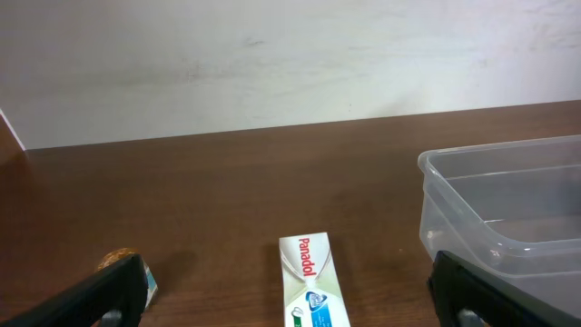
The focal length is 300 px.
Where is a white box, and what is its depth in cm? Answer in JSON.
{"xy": [313, 298], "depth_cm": 24.0}
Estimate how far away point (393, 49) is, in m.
0.56
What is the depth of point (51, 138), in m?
0.62
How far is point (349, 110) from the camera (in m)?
0.62
